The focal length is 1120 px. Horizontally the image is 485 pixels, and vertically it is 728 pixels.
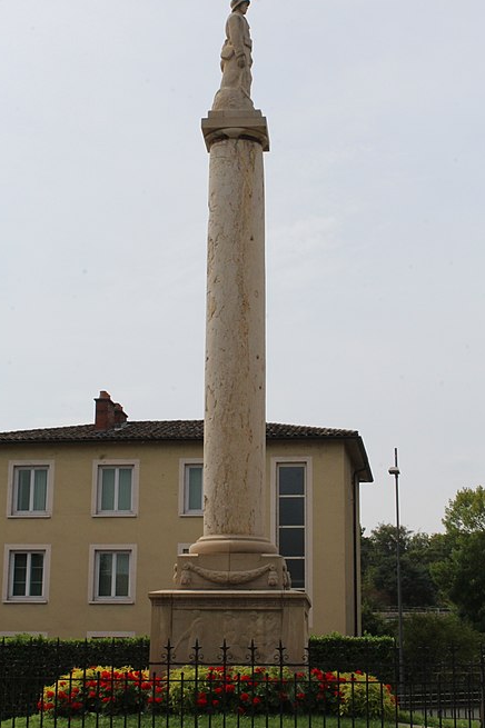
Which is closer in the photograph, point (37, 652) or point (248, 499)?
point (248, 499)

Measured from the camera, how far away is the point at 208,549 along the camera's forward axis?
1576 centimetres

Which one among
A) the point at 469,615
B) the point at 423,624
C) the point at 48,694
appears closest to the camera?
the point at 48,694

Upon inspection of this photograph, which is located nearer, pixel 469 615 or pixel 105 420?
pixel 105 420

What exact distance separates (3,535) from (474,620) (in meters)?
33.5

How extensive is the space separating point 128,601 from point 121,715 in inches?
817

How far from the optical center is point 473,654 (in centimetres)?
4311

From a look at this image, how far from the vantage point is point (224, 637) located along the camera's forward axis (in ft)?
49.5

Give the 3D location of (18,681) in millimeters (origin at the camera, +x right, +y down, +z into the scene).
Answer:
(-2616, 3712, 13082)

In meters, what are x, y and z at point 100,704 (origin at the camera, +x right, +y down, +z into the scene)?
(-1.70, 4.09, 13.48)

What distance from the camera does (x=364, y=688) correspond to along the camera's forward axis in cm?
1423

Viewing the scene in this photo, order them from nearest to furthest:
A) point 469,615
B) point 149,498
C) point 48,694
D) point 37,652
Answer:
point 48,694
point 37,652
point 149,498
point 469,615

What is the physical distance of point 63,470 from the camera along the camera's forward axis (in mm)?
35571

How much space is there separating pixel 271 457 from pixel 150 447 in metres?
3.98

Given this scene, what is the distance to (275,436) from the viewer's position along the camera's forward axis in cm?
3373

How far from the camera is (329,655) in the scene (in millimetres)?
26004

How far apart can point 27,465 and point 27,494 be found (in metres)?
0.92

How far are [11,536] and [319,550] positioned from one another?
32.3 ft

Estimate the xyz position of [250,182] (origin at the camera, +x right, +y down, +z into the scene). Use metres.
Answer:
(0.13, -2.82, 17.32)

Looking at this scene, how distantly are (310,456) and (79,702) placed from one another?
20.8 meters

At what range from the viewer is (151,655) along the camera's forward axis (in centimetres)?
1511

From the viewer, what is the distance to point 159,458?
115 feet
